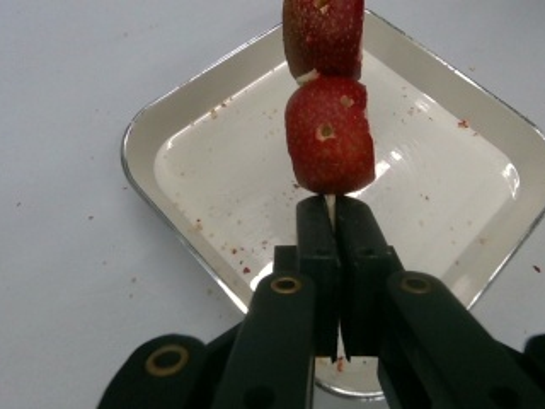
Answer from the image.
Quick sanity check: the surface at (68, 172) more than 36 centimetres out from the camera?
Nope.

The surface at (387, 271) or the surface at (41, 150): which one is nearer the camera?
That would be the surface at (387, 271).

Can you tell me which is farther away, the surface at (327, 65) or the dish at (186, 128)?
That would be the dish at (186, 128).

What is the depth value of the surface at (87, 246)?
Somewhere near 15.6 centimetres.

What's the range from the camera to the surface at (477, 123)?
I'd say 17.8 centimetres.

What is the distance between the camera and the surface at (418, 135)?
Around 17.8 centimetres.

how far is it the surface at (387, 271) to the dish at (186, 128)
I get 13.4 centimetres.

